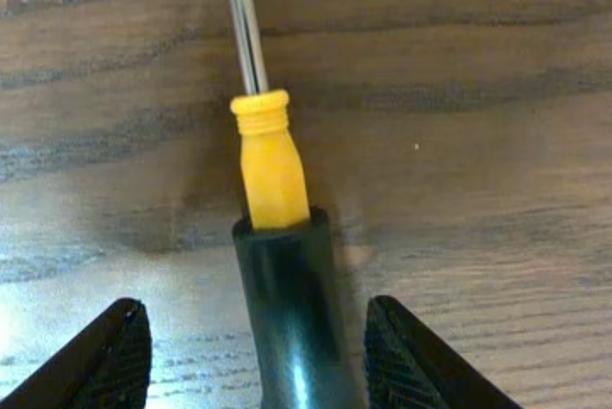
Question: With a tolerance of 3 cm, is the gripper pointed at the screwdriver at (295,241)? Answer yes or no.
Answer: yes

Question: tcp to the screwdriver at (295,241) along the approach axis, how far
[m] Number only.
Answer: 0.008

